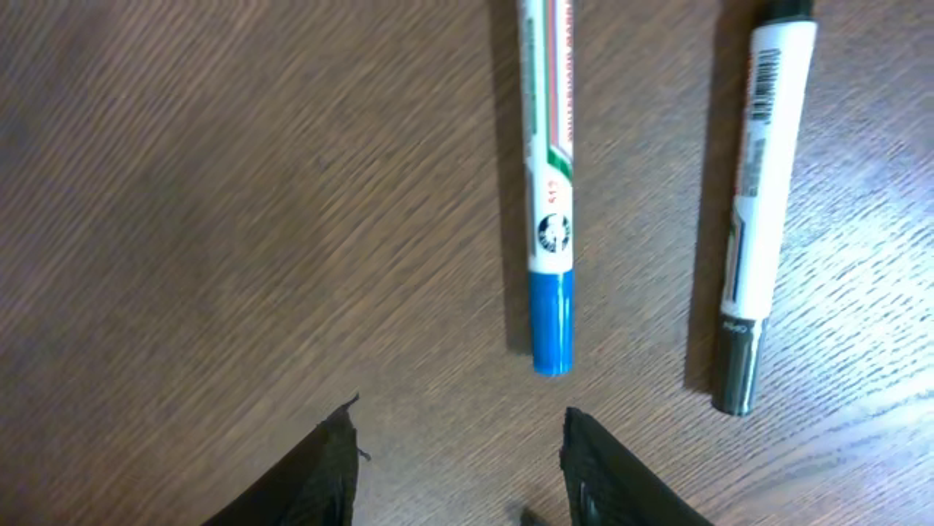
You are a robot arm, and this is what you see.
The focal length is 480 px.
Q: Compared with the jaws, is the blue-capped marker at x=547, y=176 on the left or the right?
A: right
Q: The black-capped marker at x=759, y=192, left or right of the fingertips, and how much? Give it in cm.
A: right: 9.6 cm
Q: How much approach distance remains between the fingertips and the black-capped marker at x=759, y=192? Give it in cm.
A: 7.7 cm
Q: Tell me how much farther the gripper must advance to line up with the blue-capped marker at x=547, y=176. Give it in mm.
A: 77 mm
